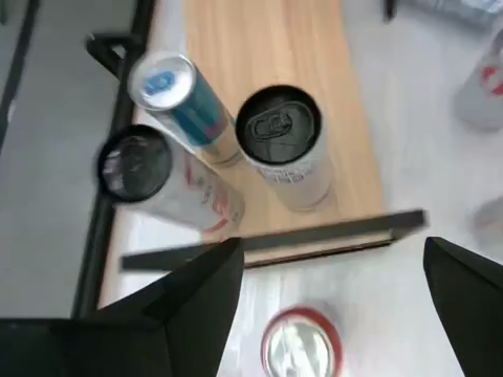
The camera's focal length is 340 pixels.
Prompt: As viewed from the wrist camera, by how much is the red can near (x=301, y=344) above or below the gripper's line?
[A] down: 13 cm
[B] up: 13 cm
Response: A

Prompt: Along the gripper's pointing direction, how far is the fingertip plane from the red can near (x=301, y=344)?
[A] 51 cm
[B] 9 cm
[C] 17 cm
[D] 29 cm
Response: B

